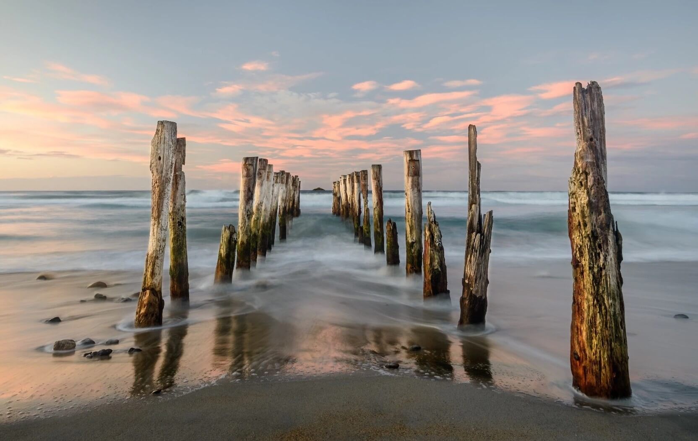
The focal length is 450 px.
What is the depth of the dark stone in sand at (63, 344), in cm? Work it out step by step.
Endpoints: (52, 345), (76, 345)
Real size ≈ 23.1 cm
Apparent size = 76 - 52 = 24 px
Distance from the camera = focal length · real size / apparent size = 450 · 23.1 / 24 = 433.1 cm
